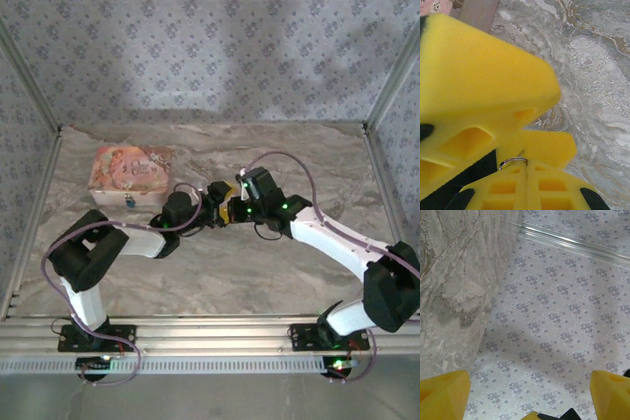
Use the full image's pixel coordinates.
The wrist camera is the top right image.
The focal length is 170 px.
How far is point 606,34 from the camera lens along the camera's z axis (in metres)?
0.225

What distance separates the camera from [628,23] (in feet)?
0.711

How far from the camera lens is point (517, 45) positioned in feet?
0.914

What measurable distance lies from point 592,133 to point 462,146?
19.4 centimetres

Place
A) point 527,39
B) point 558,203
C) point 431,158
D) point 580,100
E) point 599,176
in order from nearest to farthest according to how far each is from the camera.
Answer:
point 431,158, point 558,203, point 599,176, point 580,100, point 527,39

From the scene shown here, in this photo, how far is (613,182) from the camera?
0.630 ft

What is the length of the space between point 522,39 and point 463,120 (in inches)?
10.51

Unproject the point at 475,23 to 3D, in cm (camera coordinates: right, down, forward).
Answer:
(-8.0, -13.1, 27.3)

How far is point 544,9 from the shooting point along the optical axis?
27.1 cm

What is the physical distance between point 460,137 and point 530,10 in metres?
0.289

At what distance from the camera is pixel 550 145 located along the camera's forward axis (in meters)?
0.118

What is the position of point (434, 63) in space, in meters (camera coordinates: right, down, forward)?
(-0.018, -0.008, 0.034)

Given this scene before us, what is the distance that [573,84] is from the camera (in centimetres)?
23.1

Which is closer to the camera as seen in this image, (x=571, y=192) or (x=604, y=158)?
(x=571, y=192)

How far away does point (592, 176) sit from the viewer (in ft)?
0.661

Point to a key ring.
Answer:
(513, 161)

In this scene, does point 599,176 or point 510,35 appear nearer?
point 599,176
